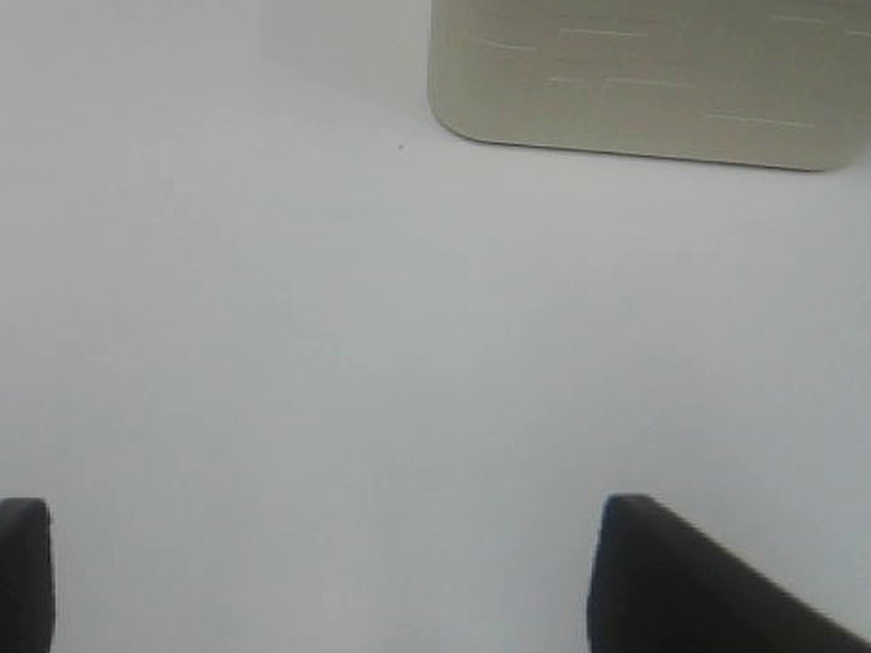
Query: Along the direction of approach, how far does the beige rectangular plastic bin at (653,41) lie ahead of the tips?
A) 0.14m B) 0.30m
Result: B) 0.30m
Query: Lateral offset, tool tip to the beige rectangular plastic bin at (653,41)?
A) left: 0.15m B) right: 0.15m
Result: B) right: 0.15m
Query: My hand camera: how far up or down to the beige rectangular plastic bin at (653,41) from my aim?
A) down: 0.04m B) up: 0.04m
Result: B) up: 0.04m
